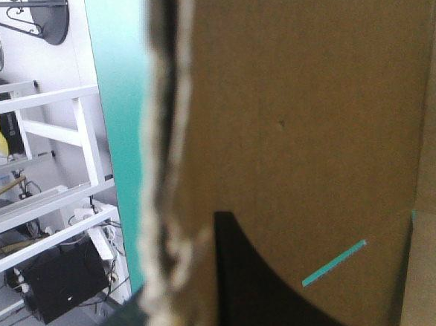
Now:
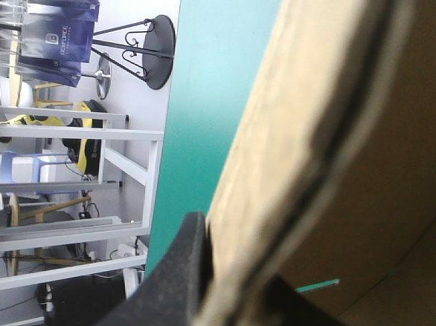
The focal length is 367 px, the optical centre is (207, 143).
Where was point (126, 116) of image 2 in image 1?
[34, 81]
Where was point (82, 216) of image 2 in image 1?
[23, 197]
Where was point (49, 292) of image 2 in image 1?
[19, 275]
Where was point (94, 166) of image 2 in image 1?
[18, 144]
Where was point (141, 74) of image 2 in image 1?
[36, 31]
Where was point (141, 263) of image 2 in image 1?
[103, 218]
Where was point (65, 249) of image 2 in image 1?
[17, 233]
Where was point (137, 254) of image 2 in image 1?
[96, 212]
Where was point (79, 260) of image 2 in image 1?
[37, 237]
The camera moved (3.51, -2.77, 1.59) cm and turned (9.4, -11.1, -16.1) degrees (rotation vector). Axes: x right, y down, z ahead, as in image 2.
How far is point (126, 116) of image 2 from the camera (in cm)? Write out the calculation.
Match in image 1: (34, 81)
Lens distortion: small
With the camera's turn undone = (34, 81) rotated by (-9.4, 11.1, 16.1) degrees = (130, 111)
Shift in y = 111 - 116 = -5 px, too small to triangulate
Depth ~ 270.0 cm
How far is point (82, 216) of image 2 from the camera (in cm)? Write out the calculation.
Match in image 1: (23, 197)
Lens distortion: small
With the camera's turn undone = (23, 197) rotated by (-9.4, 11.1, 16.1) degrees = (86, 211)
Shift in y = 211 - 216 = -5 px, too small to triangulate
Depth ~ 337.6 cm
